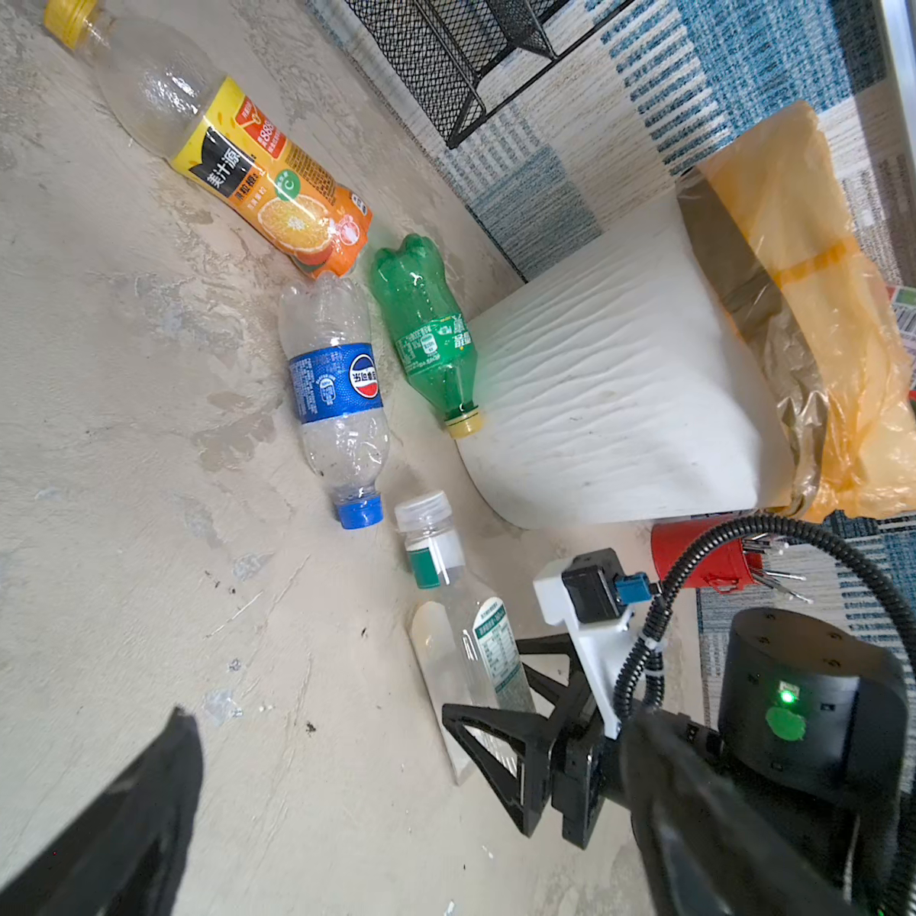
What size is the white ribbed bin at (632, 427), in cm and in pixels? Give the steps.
Physical size ≈ 23.3 cm
Opposite edges: (469, 471), (740, 341)
Size in pixels = √((740 - 469)² + (471 - 341)²) = 301 px
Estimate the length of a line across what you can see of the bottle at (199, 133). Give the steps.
Physical size ≈ 5.9 cm
Opposite edges: (171, 164), (241, 90)
Size in pixels = √((241 - 171)² + (164 - 90)²) = 102 px
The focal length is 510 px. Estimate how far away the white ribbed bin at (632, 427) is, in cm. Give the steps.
Depth = focal length × physical size / size in pixels = 510 × 23.3 / 301 = 39.5 cm
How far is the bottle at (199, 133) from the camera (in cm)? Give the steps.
Depth = focal length × physical size / size in pixels = 510 × 5.9 / 102 = 29.5 cm
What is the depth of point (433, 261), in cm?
42.6
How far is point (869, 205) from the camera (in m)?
0.531
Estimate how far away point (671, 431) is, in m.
0.348
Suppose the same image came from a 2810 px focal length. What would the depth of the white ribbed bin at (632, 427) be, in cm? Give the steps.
Depth = focal length × physical size / size in pixels = 2810 × 23.3 / 301 = 217.5 cm
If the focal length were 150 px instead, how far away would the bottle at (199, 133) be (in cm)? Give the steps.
Depth = focal length × physical size / size in pixels = 150 × 5.9 / 102 = 8.7 cm
